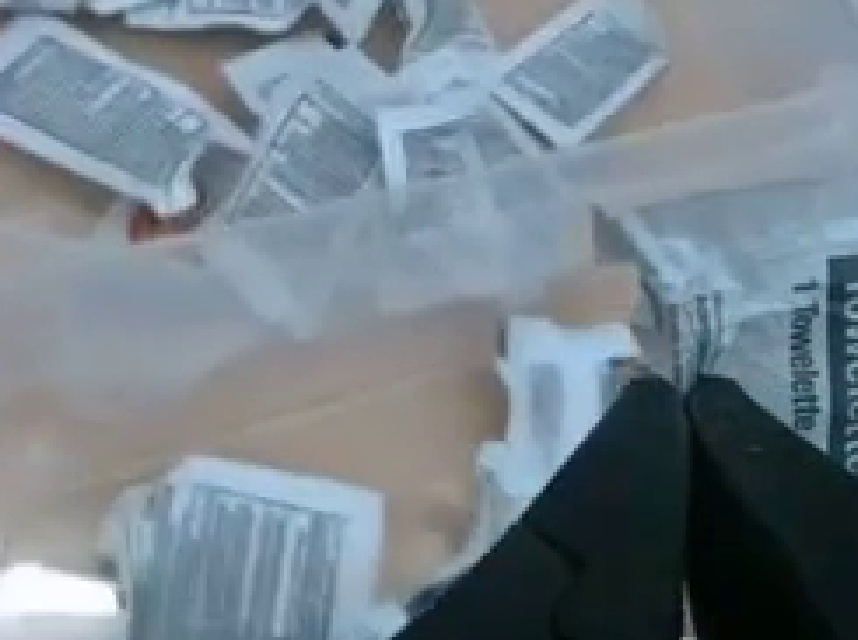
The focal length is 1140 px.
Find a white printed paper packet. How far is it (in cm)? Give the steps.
Location: (50, 92)
Edges: (67, 169), (120, 58)
Span in the image = √((120 − 67)² + (169 − 58)²) = 123 px
Actual span ≈ 2.7 cm
Depth = focal length × actual span / span in the image = 1140 × 2.7 / 123 = 25.0 cm
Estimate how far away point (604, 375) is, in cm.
25.5
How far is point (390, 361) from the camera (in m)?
0.246
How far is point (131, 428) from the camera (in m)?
0.220
